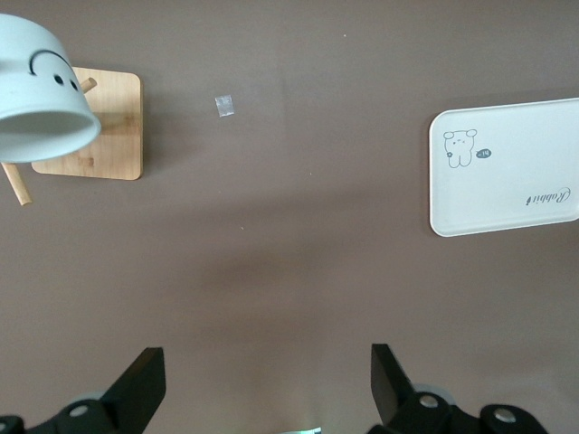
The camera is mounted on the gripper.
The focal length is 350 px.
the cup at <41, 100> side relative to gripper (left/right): left
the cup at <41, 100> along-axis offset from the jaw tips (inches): 4
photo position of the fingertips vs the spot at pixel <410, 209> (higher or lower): lower
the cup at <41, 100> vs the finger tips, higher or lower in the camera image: higher
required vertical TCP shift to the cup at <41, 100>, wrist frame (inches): up by 5
